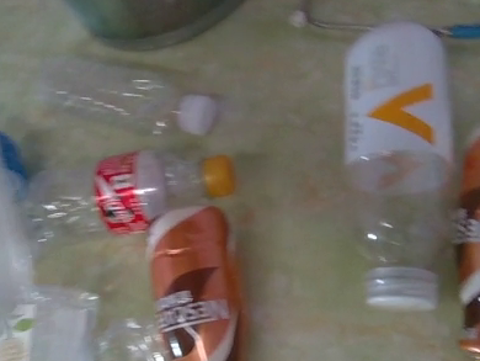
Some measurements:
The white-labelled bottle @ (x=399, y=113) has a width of 6cm.
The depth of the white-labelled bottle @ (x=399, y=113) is 29cm.
